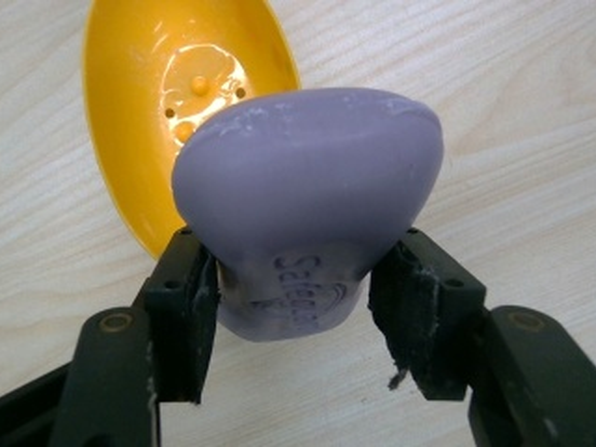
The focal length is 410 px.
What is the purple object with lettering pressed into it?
It is a bar of soap.
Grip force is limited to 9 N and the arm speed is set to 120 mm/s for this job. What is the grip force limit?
9 N
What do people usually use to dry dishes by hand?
A dish towel
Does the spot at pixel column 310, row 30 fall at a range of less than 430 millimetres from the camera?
yes
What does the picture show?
A black gripper holds a purple bar of soap above a pale wood-look surface, with an oval yellow dish partly behind it.
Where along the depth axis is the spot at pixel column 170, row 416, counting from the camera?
205 millimetres, roughly.
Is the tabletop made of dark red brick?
No, the surface is pale and has a light wood-grain look.
